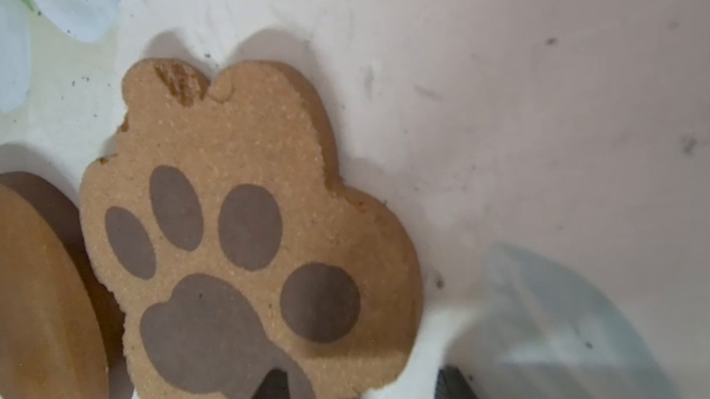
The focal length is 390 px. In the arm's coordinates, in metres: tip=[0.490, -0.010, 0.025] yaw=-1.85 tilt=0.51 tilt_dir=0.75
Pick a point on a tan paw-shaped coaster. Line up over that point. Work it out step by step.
Tan paw-shaped coaster: pixel (257, 266)
Going straight down, the gripper lands at: (365, 377)
Offset right in the image ≈ -0.031 m
Offset up in the image ≈ 0.022 m
Image right, in the arm's axes = (cos(yaw), sin(yaw)) = (cos(-1.85), sin(-1.85)) = (-0.276, -0.961)
Image up, in the arm's axes = (-sin(yaw), cos(yaw)) = (0.961, -0.276)
Move = offset right × image right + offset up × image up = -0.031 × (-0.276, -0.961) + 0.022 × (0.961, -0.276) = (0.030, 0.024) m
Goal = tip + move = (0.490, -0.010) + (0.030, 0.024) = (0.520, 0.014) m
Distance to move = √(0.030² + 0.024²) = 0.038 m
Lined up before the move (within 0.02 m)? 0.038 ≥ 0.02, so no
